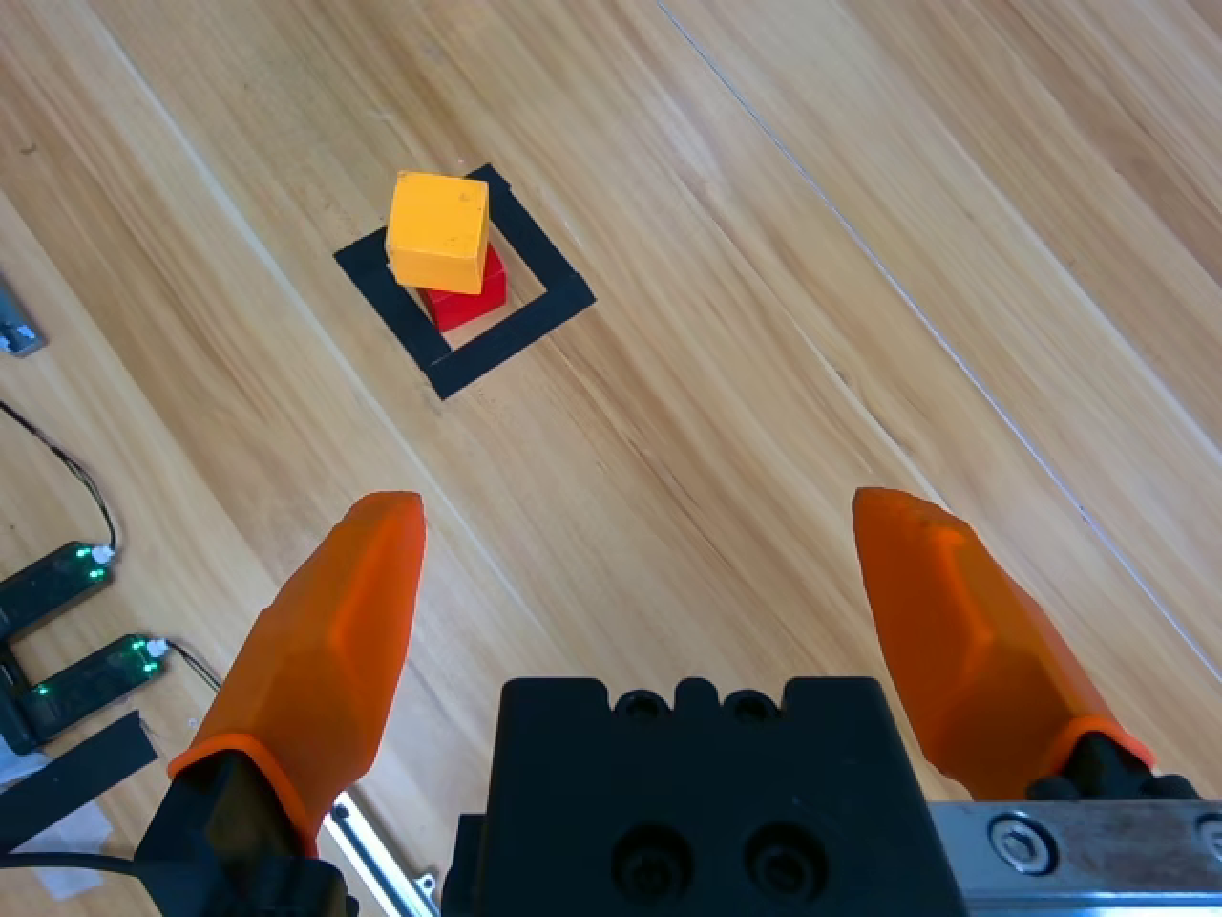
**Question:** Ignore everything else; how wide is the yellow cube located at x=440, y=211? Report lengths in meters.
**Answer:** 0.044 meters

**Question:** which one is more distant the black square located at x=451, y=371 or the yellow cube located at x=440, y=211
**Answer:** the black square

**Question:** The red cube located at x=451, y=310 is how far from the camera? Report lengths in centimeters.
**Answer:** 38.6 centimeters

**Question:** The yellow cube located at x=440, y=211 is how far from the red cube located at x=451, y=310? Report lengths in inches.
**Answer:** 2.5 inches

